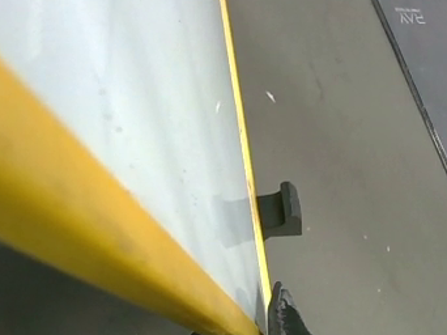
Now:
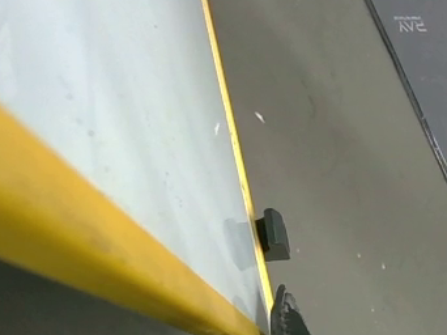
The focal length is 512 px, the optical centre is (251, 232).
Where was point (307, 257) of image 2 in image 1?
[317, 235]
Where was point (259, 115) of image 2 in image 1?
[270, 95]
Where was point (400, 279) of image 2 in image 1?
[403, 262]
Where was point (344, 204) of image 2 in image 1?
[350, 187]
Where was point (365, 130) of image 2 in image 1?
[369, 116]
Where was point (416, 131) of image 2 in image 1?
[416, 120]
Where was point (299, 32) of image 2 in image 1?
[306, 16]
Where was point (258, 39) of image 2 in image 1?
[267, 21]
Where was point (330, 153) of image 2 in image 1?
[336, 136]
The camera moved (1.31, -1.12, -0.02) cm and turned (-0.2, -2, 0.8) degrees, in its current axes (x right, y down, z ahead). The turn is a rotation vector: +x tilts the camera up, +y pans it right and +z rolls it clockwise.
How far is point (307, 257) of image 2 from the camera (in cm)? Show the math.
In image 1: (317, 235)
Lens distortion: small
Without the rotation = (317, 235) rotated by (0.2, 2, -0.8) degrees = (335, 232)
Shift in x = 335 - 307 = 28 px
Pixels from centre = 335 - 251 = 84 px
Depth = (focal length * move right - pixels from centre * move ahead) / shift = (512 * 1.31 - 84 * (-0.02)) / 28 = (670.72 - (-1.68)) / 28 = 672.4 / 28 = 24.0 cm
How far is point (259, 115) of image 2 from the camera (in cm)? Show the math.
In image 1: (270, 95)
Lens distortion: small
Without the rotation = (270, 95) rotated by (0.2, 2, -0.8) degrees = (286, 92)
Shift in x = 286 - 259 = 27 px
Pixels from centre = 286 - 251 = 35 px
Depth = (focal length * move right - pixels from centre * move ahead) / shift = (512 * 1.31 - 35 * (-0.02)) / 27 = (670.72 - (-0.7)) / 27 = 671.42 / 27 = 24.9 cm
